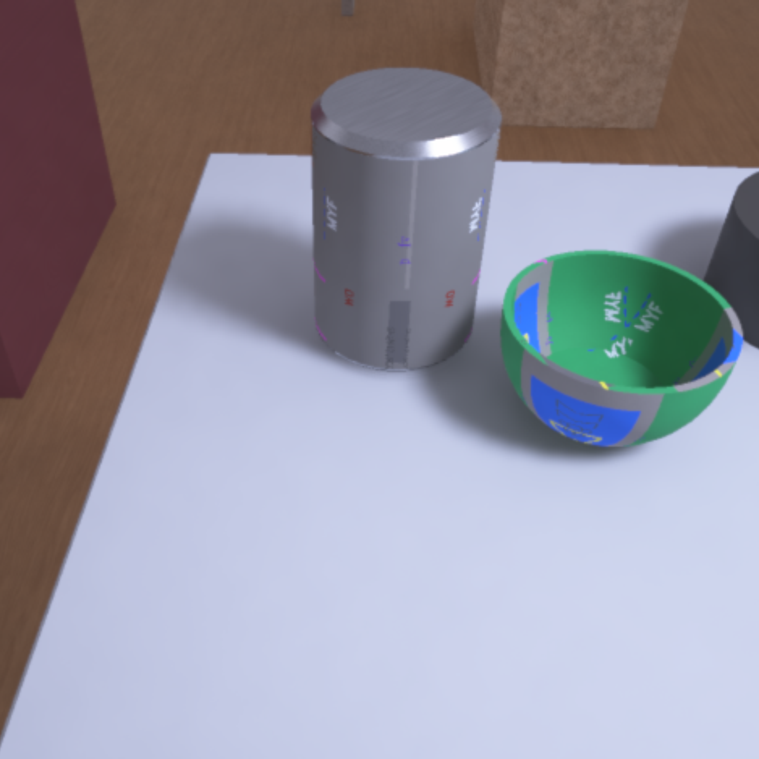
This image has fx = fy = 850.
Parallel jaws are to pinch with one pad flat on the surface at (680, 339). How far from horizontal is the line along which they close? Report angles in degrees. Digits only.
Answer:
20
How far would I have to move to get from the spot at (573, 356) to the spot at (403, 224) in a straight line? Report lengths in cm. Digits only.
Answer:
10.9
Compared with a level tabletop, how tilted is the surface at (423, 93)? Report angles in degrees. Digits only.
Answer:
0
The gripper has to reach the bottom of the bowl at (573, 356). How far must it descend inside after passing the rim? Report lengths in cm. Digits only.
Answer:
4.1
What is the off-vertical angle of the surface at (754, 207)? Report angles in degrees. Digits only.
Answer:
90
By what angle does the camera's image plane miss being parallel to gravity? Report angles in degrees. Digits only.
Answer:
42
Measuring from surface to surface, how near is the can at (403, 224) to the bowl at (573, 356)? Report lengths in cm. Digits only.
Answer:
1.7
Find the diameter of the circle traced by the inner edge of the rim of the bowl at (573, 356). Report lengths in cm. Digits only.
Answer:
8.4
